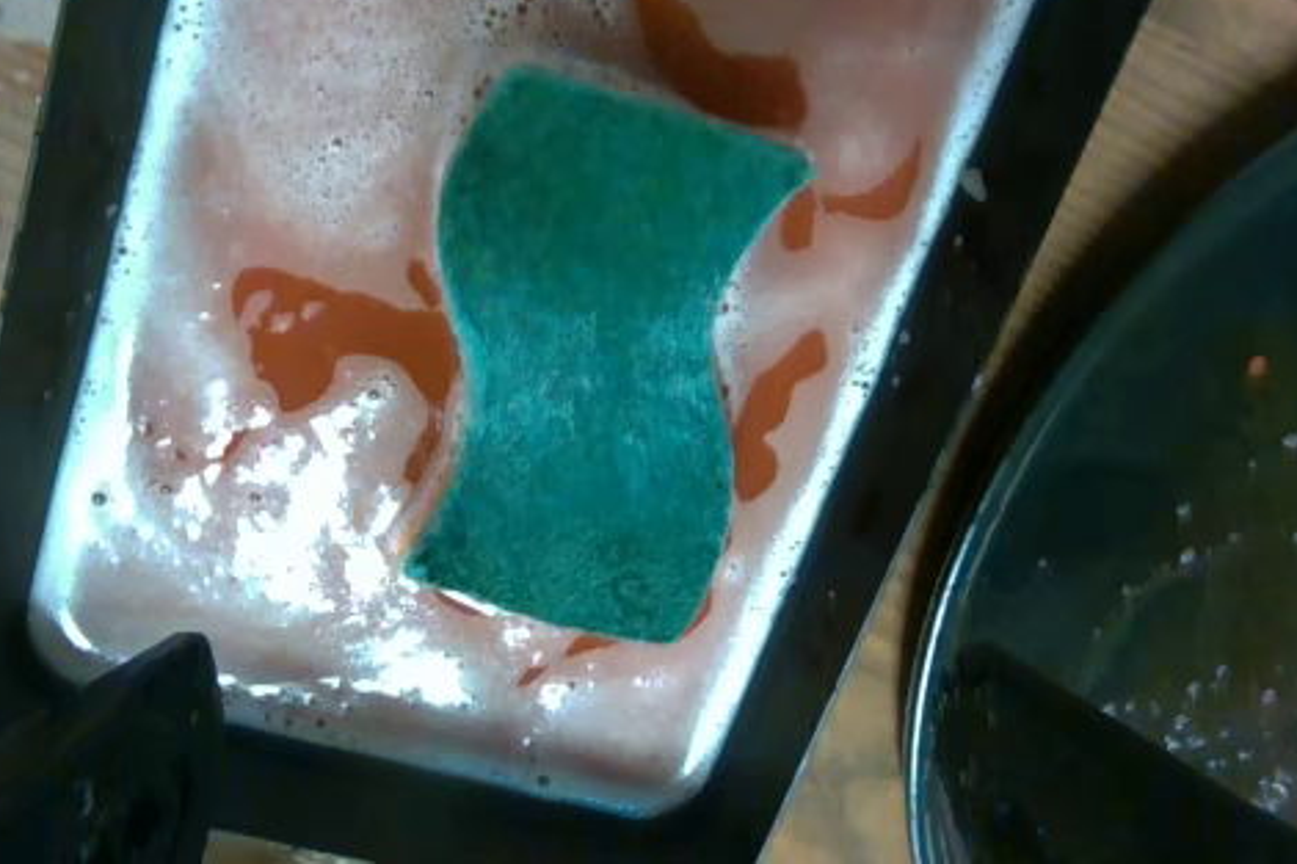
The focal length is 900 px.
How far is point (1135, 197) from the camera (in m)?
0.22
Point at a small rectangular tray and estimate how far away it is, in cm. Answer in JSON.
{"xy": [17, 564], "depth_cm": 20.2}
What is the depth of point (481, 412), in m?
0.18
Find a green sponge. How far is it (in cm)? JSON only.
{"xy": [589, 368], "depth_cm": 18.2}
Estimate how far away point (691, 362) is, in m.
0.18
